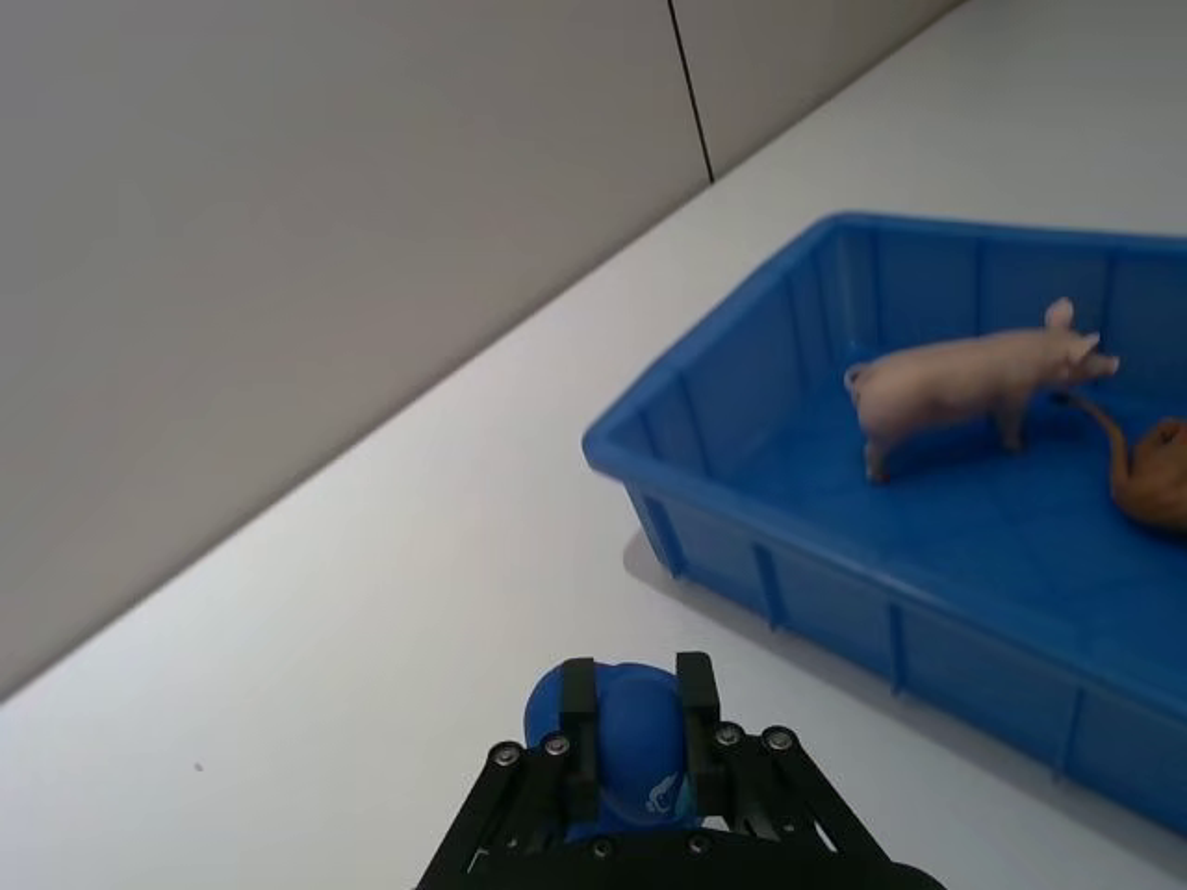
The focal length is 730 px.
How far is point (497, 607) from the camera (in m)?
0.308
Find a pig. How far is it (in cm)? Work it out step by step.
Location: (950, 381)
Opposite edges: (862, 431), (1102, 354)
Size in pixels = √((1102 − 862)² + (431 − 354)²) = 252 px
True size ≈ 9.1 cm
Depth = focal length × true size / size in pixels = 730 × 9.1 / 252 = 26.4 cm
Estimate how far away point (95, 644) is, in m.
0.367
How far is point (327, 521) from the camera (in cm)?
38.9
